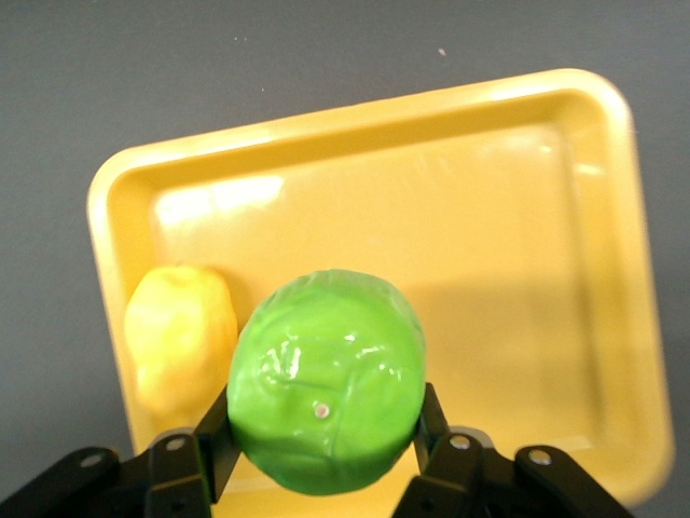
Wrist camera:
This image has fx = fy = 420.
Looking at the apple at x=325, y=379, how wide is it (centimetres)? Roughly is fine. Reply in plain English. It's about 6 cm across.
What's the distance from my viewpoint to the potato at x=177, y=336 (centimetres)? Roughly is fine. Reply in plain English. I'd say 23 cm.
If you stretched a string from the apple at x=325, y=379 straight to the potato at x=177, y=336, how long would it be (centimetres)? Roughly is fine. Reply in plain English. Somewhere around 15 cm.
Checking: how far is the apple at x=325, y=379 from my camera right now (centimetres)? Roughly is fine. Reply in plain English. 12 cm from the camera.
